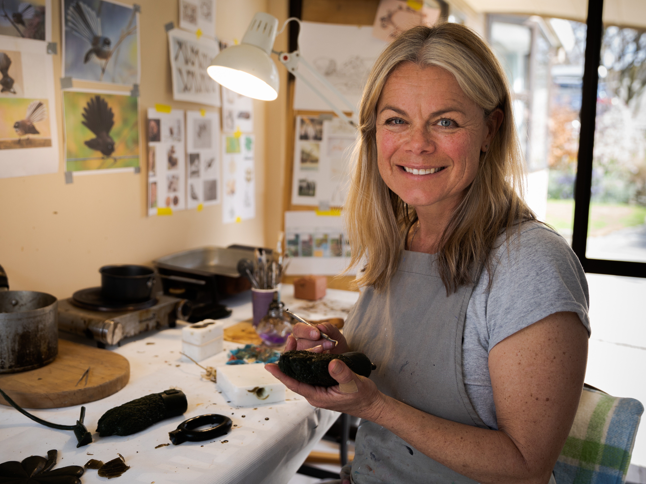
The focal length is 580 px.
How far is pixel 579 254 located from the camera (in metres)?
2.48

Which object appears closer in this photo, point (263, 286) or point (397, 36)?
point (397, 36)

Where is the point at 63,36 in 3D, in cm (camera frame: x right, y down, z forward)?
(-82, -65, 180)

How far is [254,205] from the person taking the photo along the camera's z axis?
3.03m

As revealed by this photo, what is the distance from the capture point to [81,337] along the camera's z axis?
169 centimetres

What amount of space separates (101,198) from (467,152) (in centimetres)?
138

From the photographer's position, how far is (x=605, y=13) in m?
2.58

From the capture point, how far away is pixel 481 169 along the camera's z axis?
1.21 m

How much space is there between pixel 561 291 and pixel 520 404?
0.20m

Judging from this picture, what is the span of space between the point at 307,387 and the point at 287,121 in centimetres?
221

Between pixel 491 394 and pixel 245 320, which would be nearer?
pixel 491 394

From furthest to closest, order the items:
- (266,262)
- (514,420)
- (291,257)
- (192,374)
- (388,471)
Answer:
(291,257), (266,262), (192,374), (388,471), (514,420)

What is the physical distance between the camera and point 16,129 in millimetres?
1675

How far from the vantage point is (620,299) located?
2.81 meters

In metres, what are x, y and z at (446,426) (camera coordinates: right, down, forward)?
(0.22, 0.33, 1.03)

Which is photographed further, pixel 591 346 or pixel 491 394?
pixel 591 346

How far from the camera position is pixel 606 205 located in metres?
5.97

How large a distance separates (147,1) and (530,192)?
1.60 m

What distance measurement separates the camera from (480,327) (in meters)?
1.09

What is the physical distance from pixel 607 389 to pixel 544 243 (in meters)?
1.99

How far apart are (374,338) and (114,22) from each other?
148 centimetres

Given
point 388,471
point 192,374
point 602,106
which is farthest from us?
point 602,106

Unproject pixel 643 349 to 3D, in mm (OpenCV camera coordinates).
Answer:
(1515, 509, 2746)
